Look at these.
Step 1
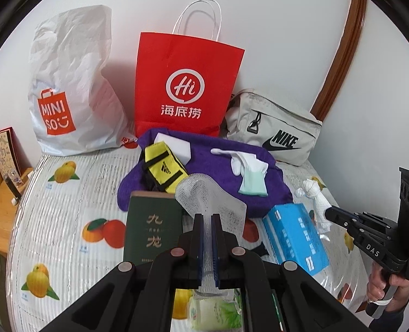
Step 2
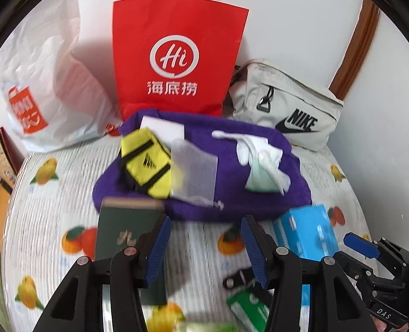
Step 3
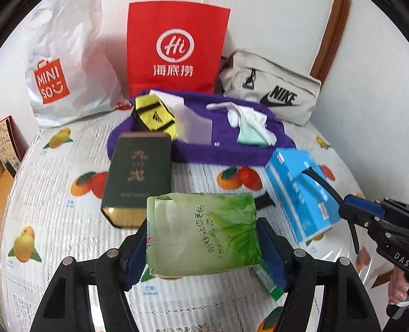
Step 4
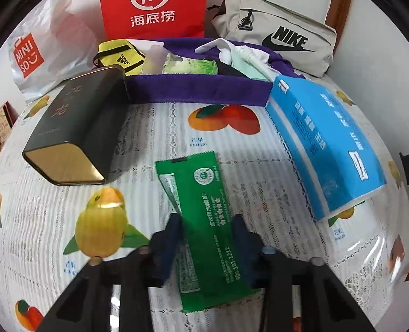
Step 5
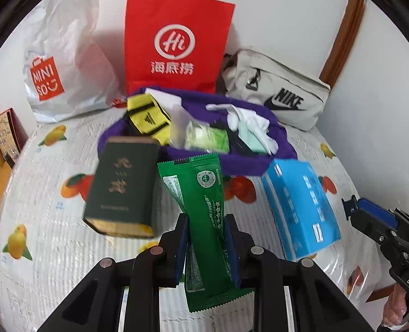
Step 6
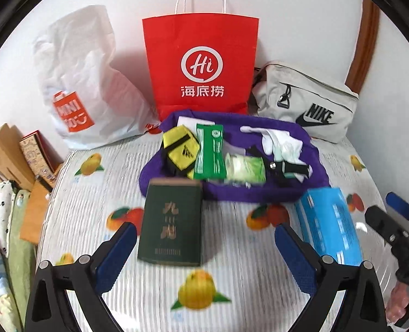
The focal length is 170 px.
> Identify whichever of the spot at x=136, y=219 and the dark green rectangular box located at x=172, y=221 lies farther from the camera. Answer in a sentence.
Given the spot at x=136, y=219 and the dark green rectangular box located at x=172, y=221, the farther one from the lens is the spot at x=136, y=219.
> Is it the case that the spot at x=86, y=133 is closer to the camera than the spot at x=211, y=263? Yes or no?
no
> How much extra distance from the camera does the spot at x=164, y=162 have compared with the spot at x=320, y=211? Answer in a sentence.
Behind the spot at x=320, y=211, at a greater camera distance, sits the spot at x=164, y=162, by 3 inches.
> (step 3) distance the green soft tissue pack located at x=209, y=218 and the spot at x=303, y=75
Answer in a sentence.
The green soft tissue pack located at x=209, y=218 and the spot at x=303, y=75 sit about 21 inches from each other.
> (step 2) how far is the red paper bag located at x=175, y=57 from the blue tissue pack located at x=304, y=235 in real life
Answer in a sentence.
In the real scene, the blue tissue pack located at x=304, y=235 and the red paper bag located at x=175, y=57 are separated by 14 inches, point to point.
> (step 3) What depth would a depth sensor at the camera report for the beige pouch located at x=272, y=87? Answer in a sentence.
The camera is separated from the beige pouch located at x=272, y=87 by 16 inches.
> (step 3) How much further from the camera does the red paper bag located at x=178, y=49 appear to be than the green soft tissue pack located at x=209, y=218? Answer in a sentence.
The camera's distance to the red paper bag located at x=178, y=49 is greater than its distance to the green soft tissue pack located at x=209, y=218 by 9 inches.
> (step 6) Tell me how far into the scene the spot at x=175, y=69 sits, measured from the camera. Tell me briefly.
The spot at x=175, y=69 sits 12 inches from the camera.
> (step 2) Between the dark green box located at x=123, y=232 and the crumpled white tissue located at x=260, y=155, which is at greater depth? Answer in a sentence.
Of the pair the dark green box located at x=123, y=232 and the crumpled white tissue located at x=260, y=155, the one farther out is the crumpled white tissue.
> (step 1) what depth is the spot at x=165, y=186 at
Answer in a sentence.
Looking through the camera, the spot at x=165, y=186 is about 11 inches away.
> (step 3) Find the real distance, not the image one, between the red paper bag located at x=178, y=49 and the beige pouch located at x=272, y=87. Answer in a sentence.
The red paper bag located at x=178, y=49 and the beige pouch located at x=272, y=87 are 11 inches apart.
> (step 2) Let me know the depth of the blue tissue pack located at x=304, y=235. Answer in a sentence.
Seen from the camera, the blue tissue pack located at x=304, y=235 lies at a depth of 8 inches.
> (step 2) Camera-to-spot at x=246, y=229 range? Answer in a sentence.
From where the picture was taken, the spot at x=246, y=229 is about 4 inches away.
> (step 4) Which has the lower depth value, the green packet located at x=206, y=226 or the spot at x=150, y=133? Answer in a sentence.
The nearer to the camera, of the green packet located at x=206, y=226 and the spot at x=150, y=133, is the green packet located at x=206, y=226.
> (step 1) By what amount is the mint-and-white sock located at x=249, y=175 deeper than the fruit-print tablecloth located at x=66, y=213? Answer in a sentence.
Subtracting the depth of the fruit-print tablecloth located at x=66, y=213 from that of the mint-and-white sock located at x=249, y=175 gives 6 inches.
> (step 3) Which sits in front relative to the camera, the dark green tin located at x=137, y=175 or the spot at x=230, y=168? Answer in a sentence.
The nearer to the camera, of the dark green tin located at x=137, y=175 and the spot at x=230, y=168, is the dark green tin located at x=137, y=175.
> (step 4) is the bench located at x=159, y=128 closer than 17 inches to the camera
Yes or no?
yes
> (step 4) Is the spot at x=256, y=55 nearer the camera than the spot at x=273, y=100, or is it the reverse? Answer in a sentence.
Comparing the spot at x=256, y=55 with the spot at x=273, y=100, the nearer to the camera is the spot at x=273, y=100.
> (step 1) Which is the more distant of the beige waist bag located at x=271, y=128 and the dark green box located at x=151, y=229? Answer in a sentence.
From the camera's viewpoint, the farther of the beige waist bag located at x=271, y=128 and the dark green box located at x=151, y=229 is the beige waist bag.
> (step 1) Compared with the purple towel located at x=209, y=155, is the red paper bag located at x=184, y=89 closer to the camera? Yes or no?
yes
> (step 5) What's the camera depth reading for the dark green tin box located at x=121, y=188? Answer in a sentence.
In camera coordinates, the dark green tin box located at x=121, y=188 has a depth of 6 inches.
